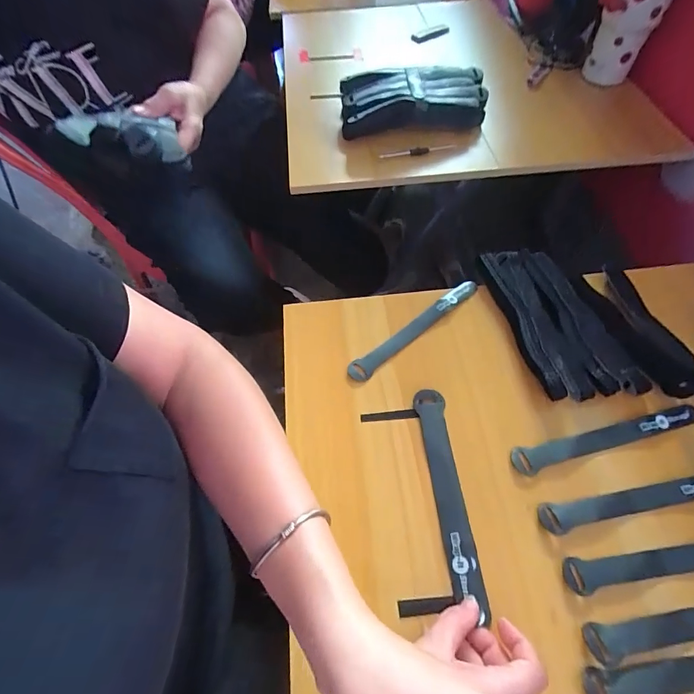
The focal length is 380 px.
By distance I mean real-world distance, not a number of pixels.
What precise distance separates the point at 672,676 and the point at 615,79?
39.30 inches

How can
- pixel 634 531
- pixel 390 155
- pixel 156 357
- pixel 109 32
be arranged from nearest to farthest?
pixel 156 357, pixel 634 531, pixel 390 155, pixel 109 32

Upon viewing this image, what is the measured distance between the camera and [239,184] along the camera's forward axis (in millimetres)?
835

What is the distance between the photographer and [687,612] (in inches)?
12.08

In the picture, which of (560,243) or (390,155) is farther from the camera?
(560,243)

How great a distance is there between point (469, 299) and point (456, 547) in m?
0.277

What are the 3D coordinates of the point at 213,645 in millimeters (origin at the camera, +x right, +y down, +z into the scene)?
(-112, 251, 321)

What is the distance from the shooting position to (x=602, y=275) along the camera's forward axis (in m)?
0.508

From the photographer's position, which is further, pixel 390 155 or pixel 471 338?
pixel 390 155

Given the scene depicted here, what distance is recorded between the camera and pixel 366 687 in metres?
0.175

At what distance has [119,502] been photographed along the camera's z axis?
19.6cm

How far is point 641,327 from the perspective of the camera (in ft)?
1.394

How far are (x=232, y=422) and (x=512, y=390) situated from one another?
0.955 feet

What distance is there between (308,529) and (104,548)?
0.105 metres

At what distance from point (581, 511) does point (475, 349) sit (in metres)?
0.182

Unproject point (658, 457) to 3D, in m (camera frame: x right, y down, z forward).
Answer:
(0.303, 0.107, 0.371)

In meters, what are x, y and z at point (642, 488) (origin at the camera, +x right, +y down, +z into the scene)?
(0.276, 0.132, 0.357)

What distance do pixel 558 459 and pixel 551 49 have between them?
35.84 inches

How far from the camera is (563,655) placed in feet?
0.954

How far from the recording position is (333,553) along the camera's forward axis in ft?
0.738

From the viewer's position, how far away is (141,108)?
0.569 meters

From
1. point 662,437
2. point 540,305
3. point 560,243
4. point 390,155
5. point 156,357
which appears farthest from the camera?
point 560,243

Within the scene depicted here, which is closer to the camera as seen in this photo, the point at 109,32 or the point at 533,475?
the point at 533,475
